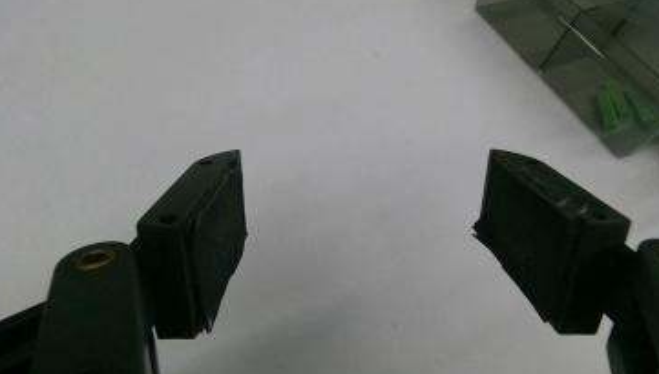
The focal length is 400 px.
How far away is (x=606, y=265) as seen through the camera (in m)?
0.074

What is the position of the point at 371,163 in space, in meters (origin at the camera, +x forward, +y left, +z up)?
(0.177, -0.019, 0.011)

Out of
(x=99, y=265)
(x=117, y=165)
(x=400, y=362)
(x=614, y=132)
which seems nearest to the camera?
(x=99, y=265)

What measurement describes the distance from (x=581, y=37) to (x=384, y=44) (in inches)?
3.80

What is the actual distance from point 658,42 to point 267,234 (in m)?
0.221

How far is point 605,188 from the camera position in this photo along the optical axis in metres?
0.180

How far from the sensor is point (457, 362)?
136 mm

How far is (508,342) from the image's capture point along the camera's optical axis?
14.1 cm

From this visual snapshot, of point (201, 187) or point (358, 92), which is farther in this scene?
point (358, 92)

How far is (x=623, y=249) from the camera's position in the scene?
0.073m

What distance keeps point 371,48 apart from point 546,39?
0.302 ft

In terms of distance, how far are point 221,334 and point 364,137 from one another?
0.102 meters

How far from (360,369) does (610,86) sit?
169mm

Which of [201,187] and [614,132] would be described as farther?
[614,132]

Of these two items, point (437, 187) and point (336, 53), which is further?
point (336, 53)

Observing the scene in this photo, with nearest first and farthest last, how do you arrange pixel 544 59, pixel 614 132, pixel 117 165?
pixel 117 165, pixel 614 132, pixel 544 59

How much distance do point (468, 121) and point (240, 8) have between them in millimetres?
141

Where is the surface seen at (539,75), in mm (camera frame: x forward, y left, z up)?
(217, -118, 62)

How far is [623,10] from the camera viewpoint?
0.198 meters

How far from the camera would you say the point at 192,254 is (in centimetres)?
7.4

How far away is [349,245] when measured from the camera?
15.5 centimetres

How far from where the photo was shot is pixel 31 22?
0.665ft

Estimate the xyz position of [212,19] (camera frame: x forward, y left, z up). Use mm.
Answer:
(217, 64, 92)
